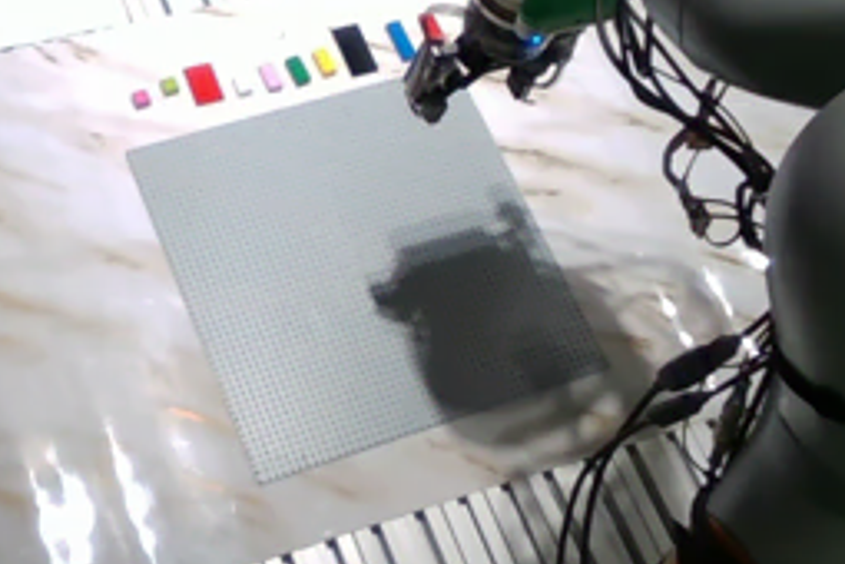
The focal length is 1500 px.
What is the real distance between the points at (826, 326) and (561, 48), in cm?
57.6
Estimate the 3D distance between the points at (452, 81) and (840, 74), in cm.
46.4
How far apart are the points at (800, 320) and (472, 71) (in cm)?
53.0
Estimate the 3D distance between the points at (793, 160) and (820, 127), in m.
0.020
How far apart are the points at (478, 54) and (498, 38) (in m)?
0.047
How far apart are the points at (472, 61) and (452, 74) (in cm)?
2.2
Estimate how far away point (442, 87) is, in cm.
127.7
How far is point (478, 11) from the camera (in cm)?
120.3
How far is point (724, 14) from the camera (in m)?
0.844
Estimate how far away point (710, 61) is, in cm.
87.3
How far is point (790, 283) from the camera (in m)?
0.763
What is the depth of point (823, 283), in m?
0.737
